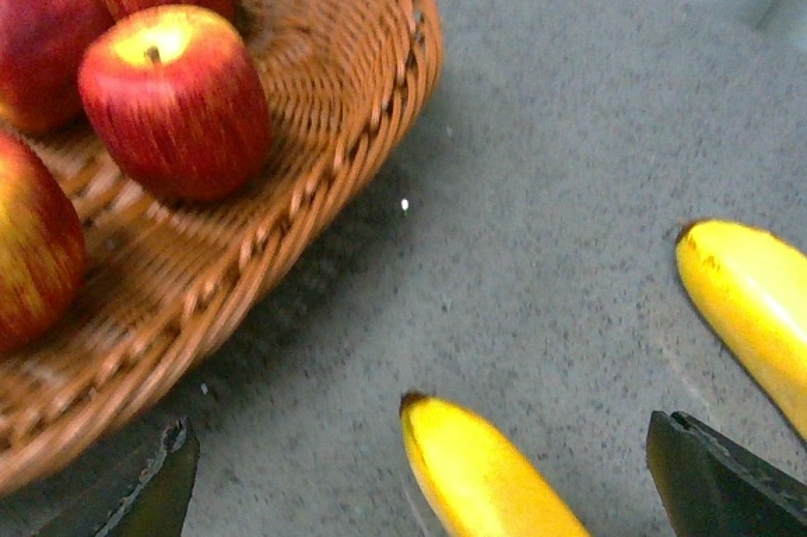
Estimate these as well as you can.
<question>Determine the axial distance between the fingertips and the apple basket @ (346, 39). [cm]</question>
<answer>22.7 centimetres</answer>
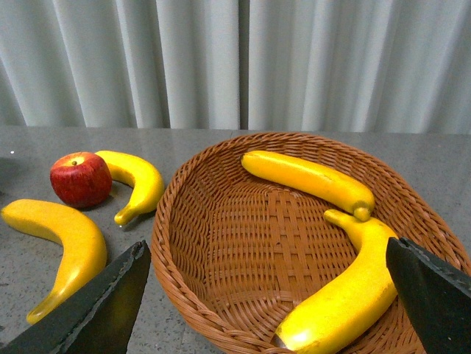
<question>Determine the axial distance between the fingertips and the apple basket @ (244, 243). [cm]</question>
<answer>16.1 centimetres</answer>
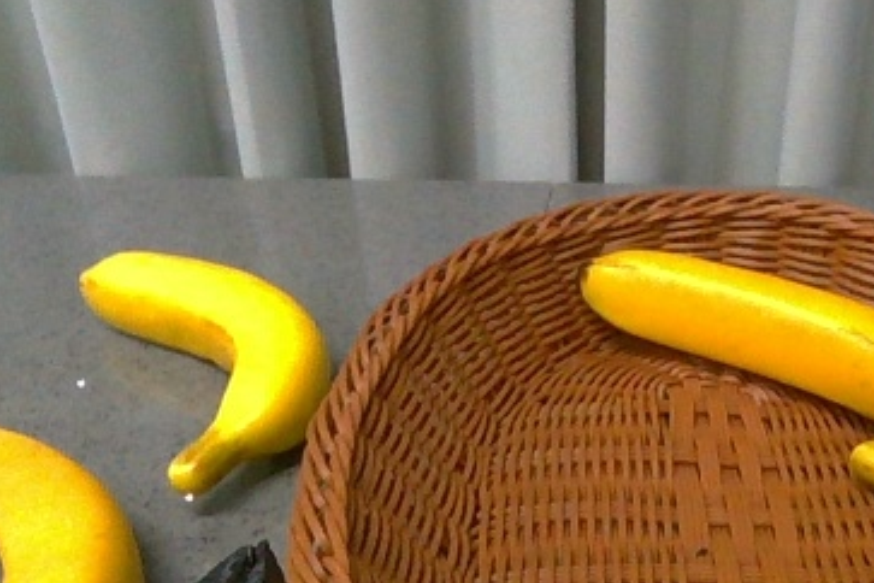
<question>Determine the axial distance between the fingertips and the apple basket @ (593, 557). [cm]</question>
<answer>16.1 centimetres</answer>
